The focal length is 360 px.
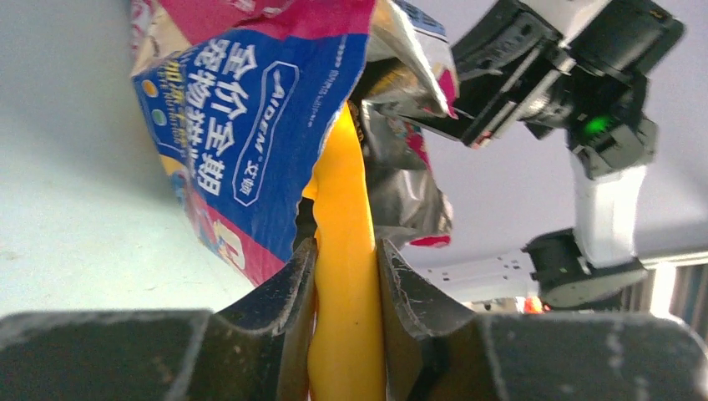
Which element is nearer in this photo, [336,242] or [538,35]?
[336,242]

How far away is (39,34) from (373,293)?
0.867 ft

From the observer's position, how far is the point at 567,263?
49.9 cm

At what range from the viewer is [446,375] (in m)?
0.05

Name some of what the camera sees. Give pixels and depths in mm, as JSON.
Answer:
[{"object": "bag", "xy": [242, 125], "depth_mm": 176}]

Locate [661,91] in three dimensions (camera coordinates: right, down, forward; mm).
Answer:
(593, -214, 690)

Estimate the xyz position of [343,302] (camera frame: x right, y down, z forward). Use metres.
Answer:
(-0.004, 0.031, 0.111)

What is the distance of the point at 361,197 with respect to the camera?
0.471 feet

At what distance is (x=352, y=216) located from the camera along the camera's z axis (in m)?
0.14

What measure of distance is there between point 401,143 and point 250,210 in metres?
0.14

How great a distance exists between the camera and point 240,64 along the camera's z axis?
171 millimetres

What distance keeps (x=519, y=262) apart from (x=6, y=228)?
0.56m

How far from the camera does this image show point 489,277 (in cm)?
53.8

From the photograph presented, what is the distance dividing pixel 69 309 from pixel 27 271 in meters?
0.03

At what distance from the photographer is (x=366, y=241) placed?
5.11 inches

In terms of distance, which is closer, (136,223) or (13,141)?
(13,141)

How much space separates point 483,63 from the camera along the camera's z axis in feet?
0.84

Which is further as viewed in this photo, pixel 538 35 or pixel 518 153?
pixel 518 153
